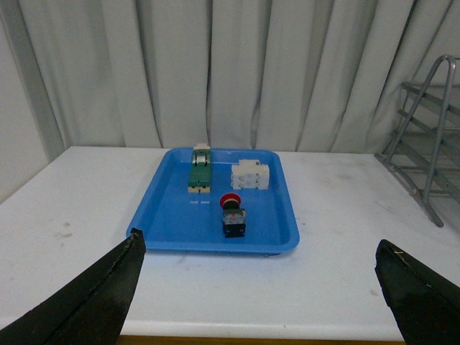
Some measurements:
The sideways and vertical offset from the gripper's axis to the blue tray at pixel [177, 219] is 10.0 cm left and 24.9 cm down.
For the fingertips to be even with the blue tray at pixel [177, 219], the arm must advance 32.4 cm.
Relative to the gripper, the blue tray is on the left.
